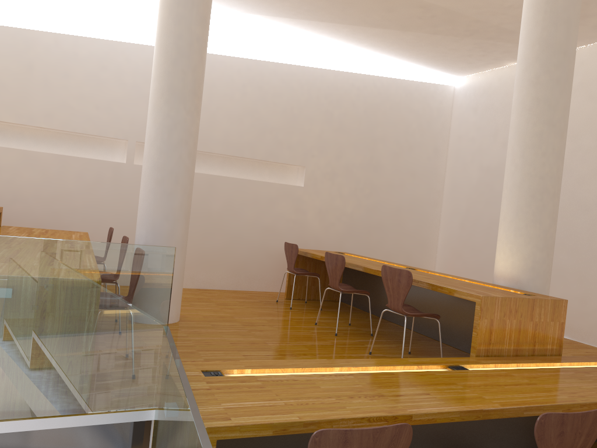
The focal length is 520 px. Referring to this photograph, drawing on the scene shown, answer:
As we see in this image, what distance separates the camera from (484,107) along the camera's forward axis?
274 inches

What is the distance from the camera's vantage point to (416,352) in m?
4.14

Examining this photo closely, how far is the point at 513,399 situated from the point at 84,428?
2.07 meters

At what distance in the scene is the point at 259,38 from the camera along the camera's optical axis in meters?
6.48

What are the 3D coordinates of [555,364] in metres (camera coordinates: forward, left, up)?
(3.28, -1.63, -0.89)

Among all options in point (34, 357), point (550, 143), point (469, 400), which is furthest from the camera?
point (550, 143)

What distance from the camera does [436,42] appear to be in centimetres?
610

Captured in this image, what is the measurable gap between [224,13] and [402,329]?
404 cm

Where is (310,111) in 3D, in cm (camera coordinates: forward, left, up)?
(667, -15, 146)

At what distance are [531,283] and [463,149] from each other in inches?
143

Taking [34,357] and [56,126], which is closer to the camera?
[34,357]

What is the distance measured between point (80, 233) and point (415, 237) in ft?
14.8

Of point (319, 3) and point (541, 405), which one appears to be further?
point (319, 3)

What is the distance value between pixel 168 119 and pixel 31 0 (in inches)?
107

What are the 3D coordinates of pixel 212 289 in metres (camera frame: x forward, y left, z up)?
(6.29, 1.05, -0.79)

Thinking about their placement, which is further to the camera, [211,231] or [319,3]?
[211,231]

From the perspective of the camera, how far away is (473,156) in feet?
23.2

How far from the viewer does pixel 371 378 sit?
253 cm

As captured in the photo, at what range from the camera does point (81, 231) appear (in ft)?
17.1

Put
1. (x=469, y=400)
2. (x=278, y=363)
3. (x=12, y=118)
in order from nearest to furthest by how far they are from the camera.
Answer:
(x=469, y=400), (x=278, y=363), (x=12, y=118)

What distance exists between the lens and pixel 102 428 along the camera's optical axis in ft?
8.46

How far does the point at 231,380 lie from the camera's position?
2.27 meters

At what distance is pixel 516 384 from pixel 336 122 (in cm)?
471
